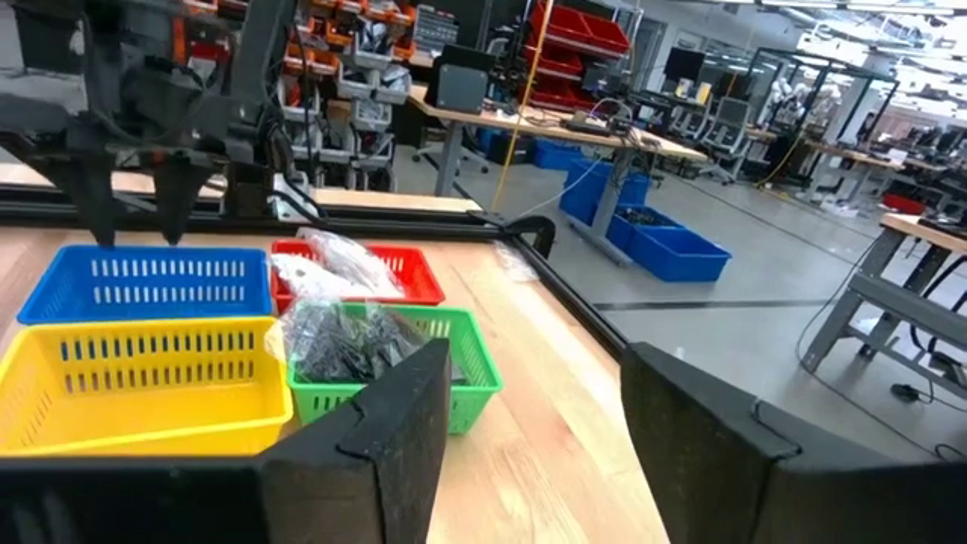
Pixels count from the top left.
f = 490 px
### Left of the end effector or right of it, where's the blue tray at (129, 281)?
left

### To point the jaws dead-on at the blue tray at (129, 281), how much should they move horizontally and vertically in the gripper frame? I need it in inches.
12.7 left, then 3.8 down

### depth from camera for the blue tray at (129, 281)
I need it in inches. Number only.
16.5

